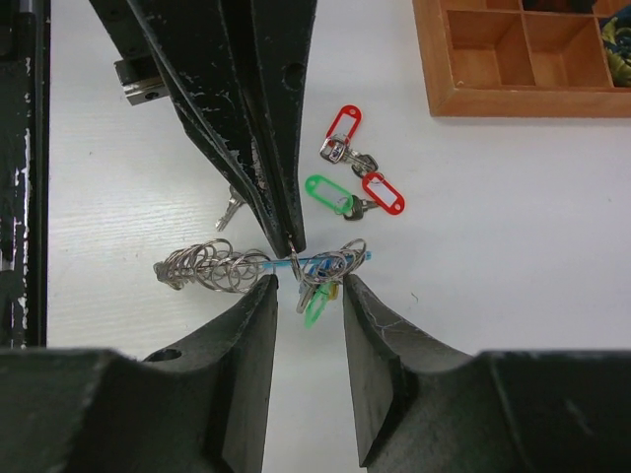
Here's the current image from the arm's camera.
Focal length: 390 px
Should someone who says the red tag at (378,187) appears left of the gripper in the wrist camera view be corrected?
yes
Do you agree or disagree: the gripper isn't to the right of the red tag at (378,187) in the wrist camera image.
agree
